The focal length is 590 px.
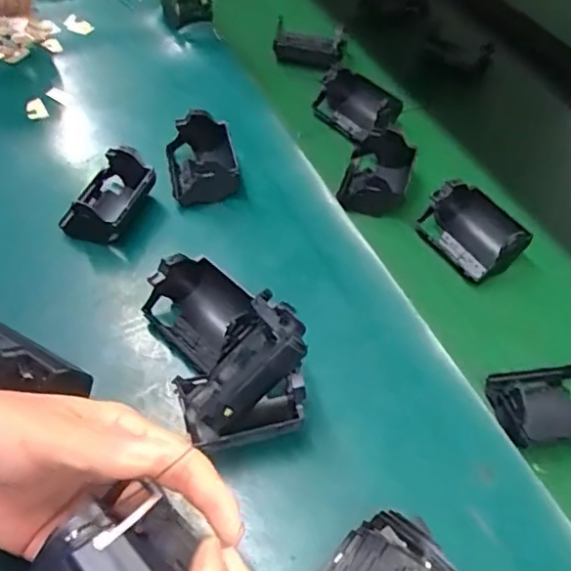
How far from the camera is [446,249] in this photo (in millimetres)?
452

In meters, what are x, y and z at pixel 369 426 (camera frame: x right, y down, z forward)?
(0.050, 0.084, 0.353)

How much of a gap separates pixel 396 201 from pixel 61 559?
13.84 inches

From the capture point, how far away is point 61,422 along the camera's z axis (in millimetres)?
231

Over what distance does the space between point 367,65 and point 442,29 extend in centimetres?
10.6

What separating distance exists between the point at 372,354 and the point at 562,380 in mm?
121

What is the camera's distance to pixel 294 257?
0.440 metres

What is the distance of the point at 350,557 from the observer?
0.292m

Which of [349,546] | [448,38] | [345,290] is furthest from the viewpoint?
[448,38]

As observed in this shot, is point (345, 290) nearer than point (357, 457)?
No

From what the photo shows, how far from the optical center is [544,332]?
397mm

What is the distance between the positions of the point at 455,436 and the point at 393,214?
19.5 cm

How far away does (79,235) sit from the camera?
0.434m

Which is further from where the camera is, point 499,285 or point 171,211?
point 171,211

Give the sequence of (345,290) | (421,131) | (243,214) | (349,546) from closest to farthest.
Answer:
(349,546), (345,290), (243,214), (421,131)

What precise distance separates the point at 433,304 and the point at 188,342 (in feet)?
0.577

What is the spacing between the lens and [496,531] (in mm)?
311

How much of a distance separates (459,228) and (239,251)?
174mm

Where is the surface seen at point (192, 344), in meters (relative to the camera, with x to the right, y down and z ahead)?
(-0.061, 0.038, 0.386)

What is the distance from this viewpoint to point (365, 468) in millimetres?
335

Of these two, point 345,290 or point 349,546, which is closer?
point 349,546

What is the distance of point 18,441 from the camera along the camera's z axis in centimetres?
22.8

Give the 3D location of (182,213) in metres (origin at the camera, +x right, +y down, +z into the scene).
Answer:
(-0.083, -0.058, 0.478)
